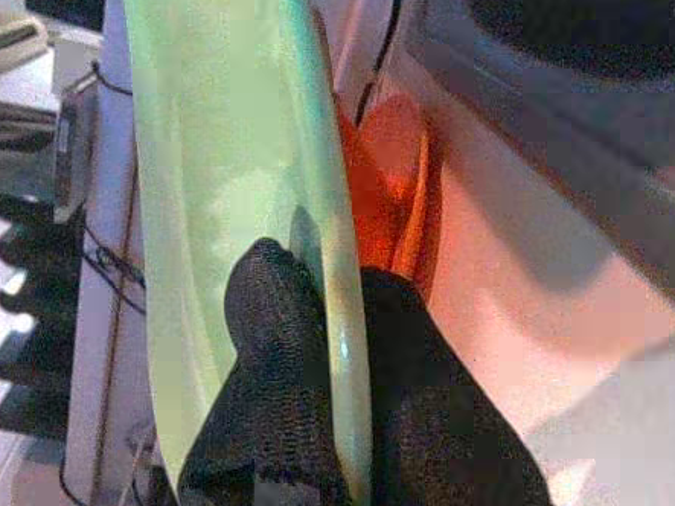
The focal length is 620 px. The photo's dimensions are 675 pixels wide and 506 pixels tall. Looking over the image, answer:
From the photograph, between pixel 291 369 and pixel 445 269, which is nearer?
pixel 291 369

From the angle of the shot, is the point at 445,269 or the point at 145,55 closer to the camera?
the point at 145,55

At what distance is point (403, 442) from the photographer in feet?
0.20

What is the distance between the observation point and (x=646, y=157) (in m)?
0.17

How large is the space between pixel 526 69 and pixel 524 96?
0.055 feet

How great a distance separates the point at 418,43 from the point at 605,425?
0.33 meters

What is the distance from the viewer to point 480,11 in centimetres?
36.0

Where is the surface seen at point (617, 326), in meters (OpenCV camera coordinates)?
(0.074, 0.020, 0.168)

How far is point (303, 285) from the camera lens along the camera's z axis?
0.266 feet

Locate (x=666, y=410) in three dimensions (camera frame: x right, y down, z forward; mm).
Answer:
(75, 36, 145)

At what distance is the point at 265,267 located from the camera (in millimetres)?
86

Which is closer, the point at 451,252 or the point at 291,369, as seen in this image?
the point at 291,369

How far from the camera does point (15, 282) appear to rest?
708 mm

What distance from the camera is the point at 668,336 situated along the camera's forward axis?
150 millimetres

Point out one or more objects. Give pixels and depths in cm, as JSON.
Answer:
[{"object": "green plate", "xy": [235, 157], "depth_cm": 16.4}]

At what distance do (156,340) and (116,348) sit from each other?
0.46m

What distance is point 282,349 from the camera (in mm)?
69

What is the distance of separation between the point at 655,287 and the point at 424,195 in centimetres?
18.6
